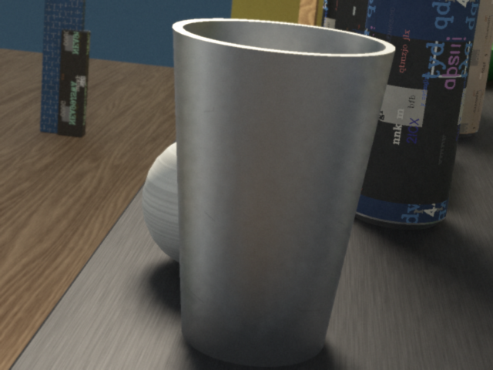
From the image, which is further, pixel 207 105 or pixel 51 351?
pixel 51 351

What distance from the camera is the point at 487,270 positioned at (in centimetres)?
44.9

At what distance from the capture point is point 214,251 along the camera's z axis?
326mm

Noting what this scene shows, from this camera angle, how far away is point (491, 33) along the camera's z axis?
2.279 feet

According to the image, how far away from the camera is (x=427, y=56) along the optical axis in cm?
46.7

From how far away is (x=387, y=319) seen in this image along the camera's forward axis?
1.263ft

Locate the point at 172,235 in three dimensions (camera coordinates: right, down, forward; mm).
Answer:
(-29, 20, 393)

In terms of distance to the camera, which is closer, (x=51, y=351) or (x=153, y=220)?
(x=51, y=351)

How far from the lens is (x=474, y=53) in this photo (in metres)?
0.690

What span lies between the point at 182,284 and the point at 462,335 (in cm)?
11.0

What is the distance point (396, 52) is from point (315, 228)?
0.174 m

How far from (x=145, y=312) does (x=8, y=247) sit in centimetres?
221.7

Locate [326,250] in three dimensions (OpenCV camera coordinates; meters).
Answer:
(0.026, 0.022, 0.328)

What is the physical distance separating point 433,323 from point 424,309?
1.3 centimetres

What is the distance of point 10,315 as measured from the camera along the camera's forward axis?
2.130 meters

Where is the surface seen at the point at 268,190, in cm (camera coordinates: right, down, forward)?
(0.7, 0.2, 31.2)

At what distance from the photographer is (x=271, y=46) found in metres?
0.364

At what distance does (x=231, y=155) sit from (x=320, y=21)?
4.945m

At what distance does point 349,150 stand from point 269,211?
3.2 cm

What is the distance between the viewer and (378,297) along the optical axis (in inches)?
16.00

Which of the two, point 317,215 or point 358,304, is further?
point 358,304

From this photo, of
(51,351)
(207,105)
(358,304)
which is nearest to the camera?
(207,105)

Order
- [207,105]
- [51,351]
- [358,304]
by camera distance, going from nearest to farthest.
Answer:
[207,105]
[51,351]
[358,304]
